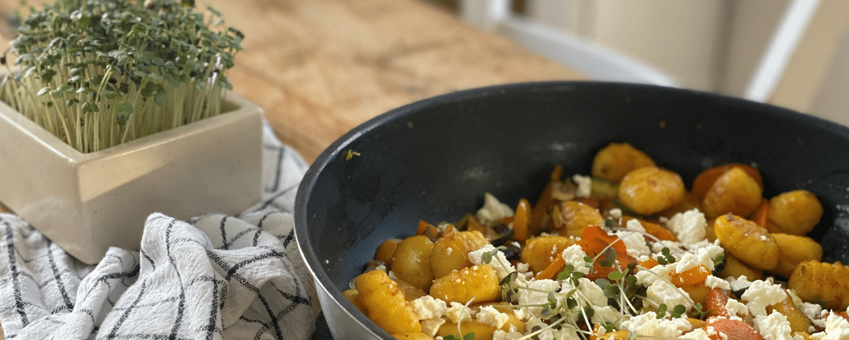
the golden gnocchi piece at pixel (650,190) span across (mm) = 22
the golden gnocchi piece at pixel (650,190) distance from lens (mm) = 472
